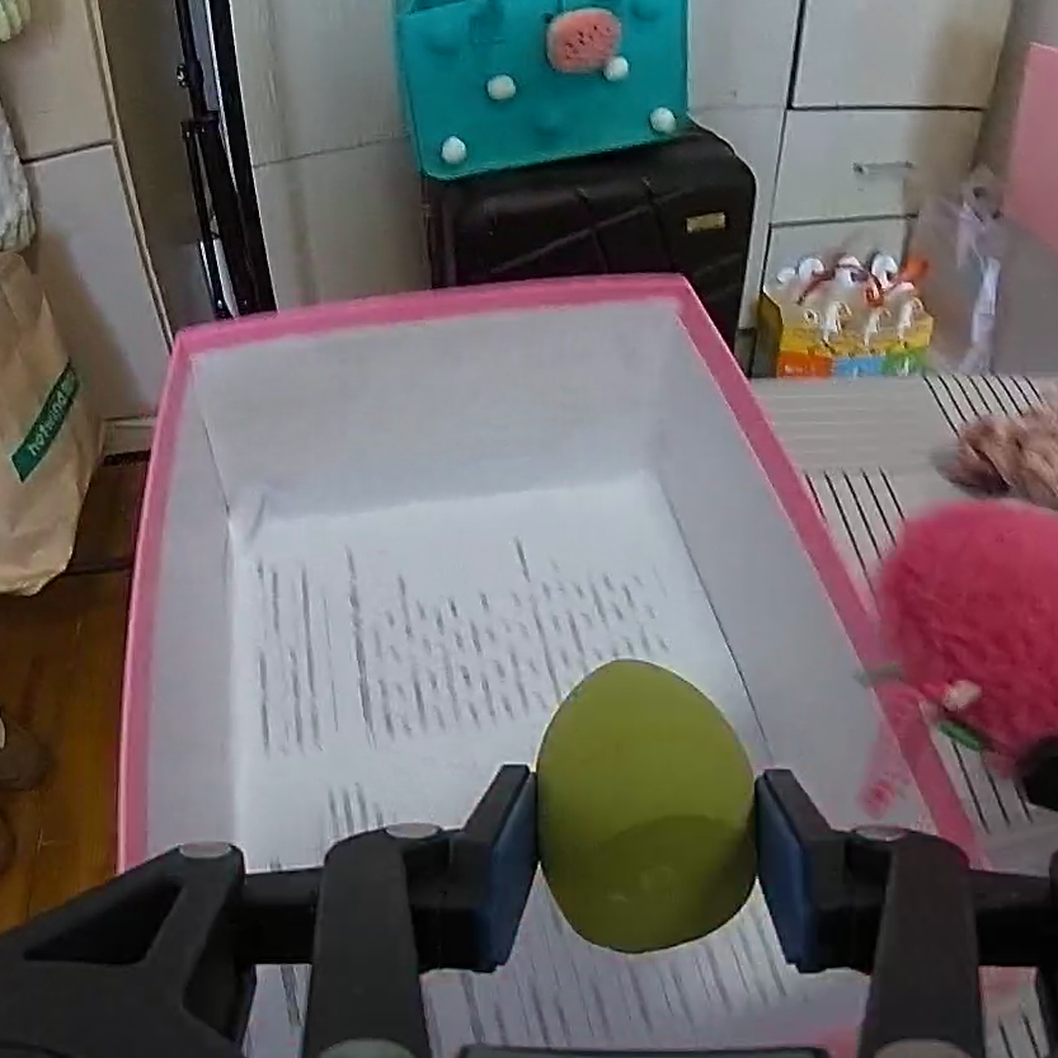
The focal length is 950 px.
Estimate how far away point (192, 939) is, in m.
0.075
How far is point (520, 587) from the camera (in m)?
0.391
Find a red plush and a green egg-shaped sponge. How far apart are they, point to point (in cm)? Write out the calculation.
Red plush: at (1016, 620), depth ≈ 15.8 cm
Green egg-shaped sponge: at (643, 770), depth ≈ 14.6 cm
Difference across the image ≈ 7.0 cm
Depth difference = 15.8 − 14.6 = 1.2 cm
Total distance = √(difference across the image² + depth difference²) = √(7.0² + 1.2²) = 7.1 cm
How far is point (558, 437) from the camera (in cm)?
40.5
